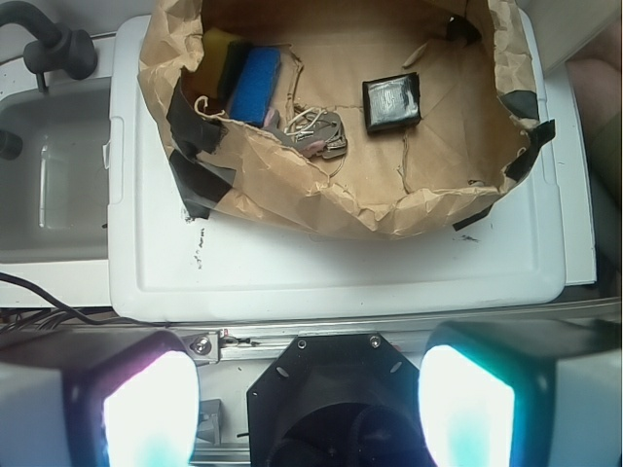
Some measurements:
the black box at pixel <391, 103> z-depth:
0.268 metres
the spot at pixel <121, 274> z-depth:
0.282 metres
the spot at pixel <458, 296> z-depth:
0.275 metres
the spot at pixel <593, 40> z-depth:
0.228 metres
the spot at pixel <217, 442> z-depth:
0.269 metres
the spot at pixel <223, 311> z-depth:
0.279 metres
